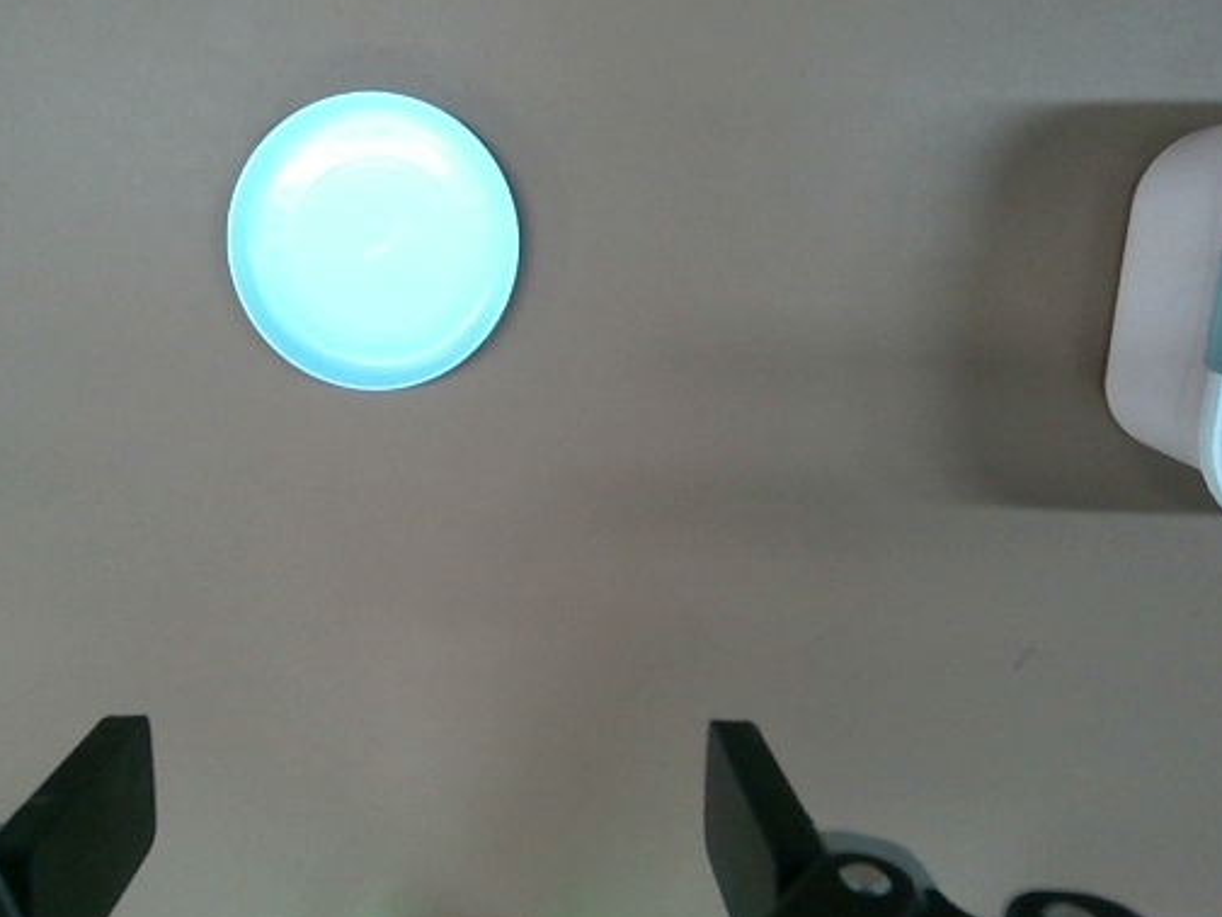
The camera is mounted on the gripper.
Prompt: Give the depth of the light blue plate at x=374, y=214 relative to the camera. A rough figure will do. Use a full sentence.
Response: The light blue plate at x=374, y=214 lies at roughly 60cm from the camera.

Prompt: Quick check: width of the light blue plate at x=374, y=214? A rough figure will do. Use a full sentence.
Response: For the light blue plate at x=374, y=214, the width is 18cm.

